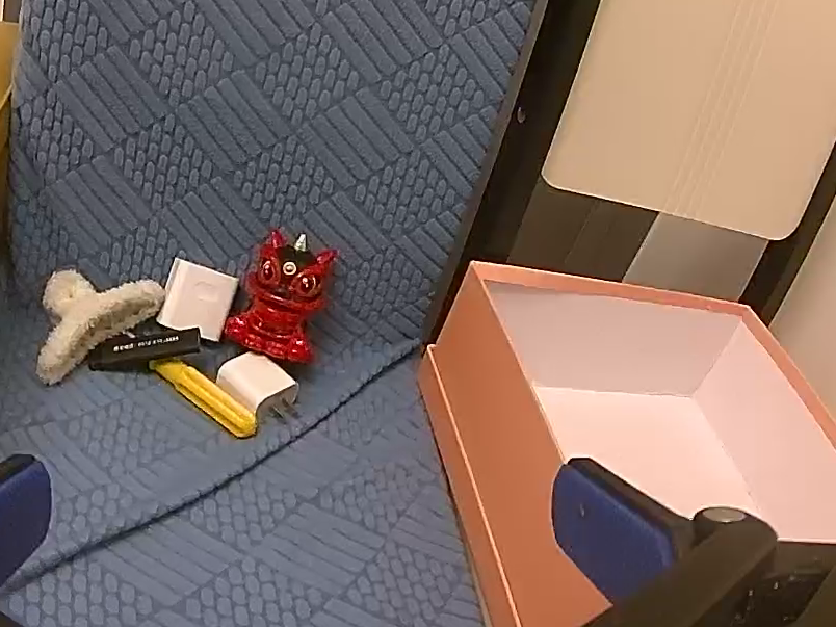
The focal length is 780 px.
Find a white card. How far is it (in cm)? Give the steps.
Pixel: (200, 297)
Endpoints: (164, 289), (228, 311)
Size in the image = sqrt((228 - 164)**2 + (311 - 289)**2) = 68 px
Real size ~ 5.5 cm
Distance = focal length * real size / size in the image = 780 * 5.5 / 68 = 63.1 cm
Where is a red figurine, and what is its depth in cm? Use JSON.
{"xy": [283, 308], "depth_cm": 61.2}
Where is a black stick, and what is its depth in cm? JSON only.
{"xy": [146, 349], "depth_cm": 59.8}
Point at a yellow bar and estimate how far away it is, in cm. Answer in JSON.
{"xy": [208, 399], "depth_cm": 58.3}
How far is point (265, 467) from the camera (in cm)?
56.0
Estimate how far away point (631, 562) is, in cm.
10.7
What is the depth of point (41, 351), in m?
0.566
